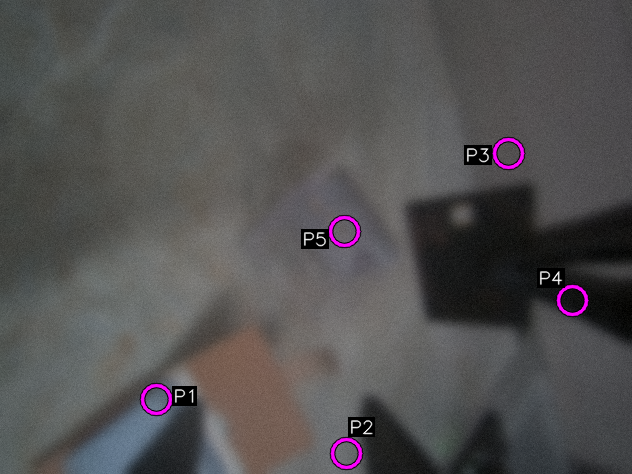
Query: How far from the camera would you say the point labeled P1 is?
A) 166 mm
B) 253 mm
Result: A
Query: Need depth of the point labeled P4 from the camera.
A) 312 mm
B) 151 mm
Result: B
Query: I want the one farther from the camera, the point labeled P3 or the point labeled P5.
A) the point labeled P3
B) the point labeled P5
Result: A
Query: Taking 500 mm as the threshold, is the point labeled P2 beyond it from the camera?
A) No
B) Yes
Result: A
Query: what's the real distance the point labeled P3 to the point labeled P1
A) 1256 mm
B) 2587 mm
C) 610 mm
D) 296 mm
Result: C
